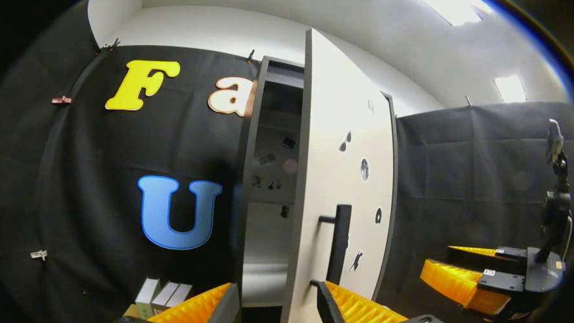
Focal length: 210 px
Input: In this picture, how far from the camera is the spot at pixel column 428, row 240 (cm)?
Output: about 91.5 cm
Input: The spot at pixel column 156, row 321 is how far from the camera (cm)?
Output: about 6.1 cm
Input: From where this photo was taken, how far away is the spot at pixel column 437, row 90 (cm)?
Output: about 172.7 cm
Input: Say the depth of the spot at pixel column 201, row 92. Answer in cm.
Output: about 80.0 cm
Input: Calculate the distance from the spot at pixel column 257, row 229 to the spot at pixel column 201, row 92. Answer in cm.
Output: about 68.4 cm
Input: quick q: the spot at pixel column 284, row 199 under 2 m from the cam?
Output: yes
